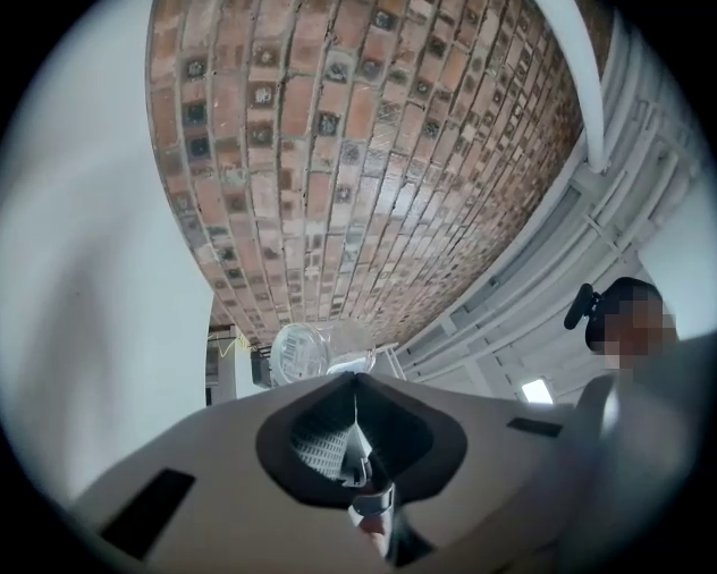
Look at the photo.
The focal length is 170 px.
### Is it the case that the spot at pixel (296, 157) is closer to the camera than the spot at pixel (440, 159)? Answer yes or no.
Yes.

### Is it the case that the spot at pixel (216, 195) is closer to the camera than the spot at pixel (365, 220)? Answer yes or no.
Yes.

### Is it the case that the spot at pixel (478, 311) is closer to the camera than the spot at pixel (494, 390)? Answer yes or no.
No.

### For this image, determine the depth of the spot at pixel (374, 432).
8.6 cm.

